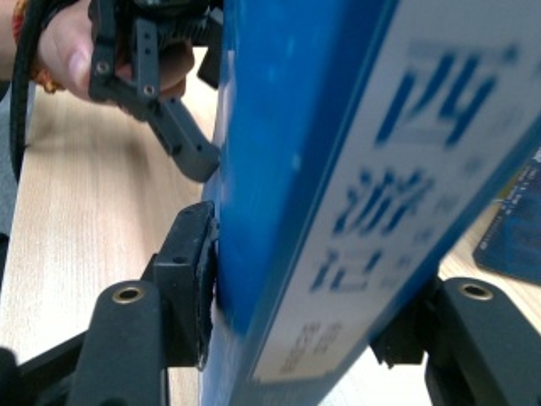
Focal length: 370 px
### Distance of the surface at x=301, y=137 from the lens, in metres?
It's 0.04 m away.

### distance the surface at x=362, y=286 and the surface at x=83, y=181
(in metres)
0.27 m

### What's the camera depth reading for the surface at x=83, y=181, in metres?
0.27 m.

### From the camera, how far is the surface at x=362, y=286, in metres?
I'd estimate 0.06 m.

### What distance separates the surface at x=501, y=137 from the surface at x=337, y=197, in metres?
Roughly 0.02 m in a straight line.

